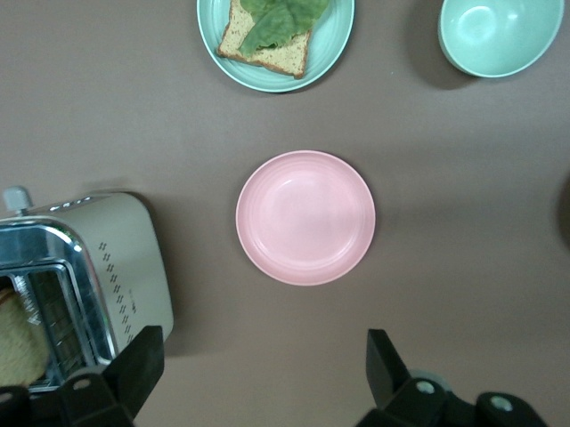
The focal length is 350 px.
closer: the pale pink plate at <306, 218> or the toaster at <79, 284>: toaster
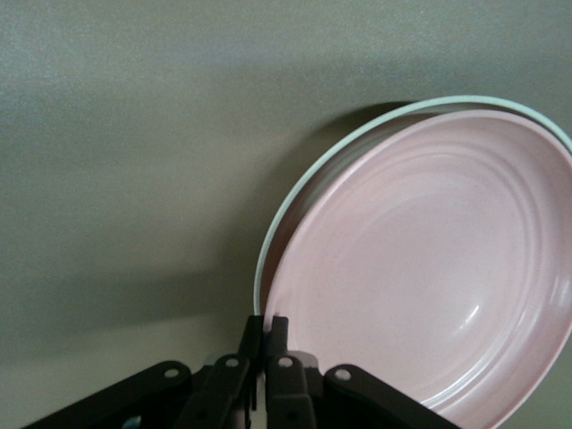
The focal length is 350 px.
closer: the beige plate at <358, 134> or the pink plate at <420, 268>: beige plate
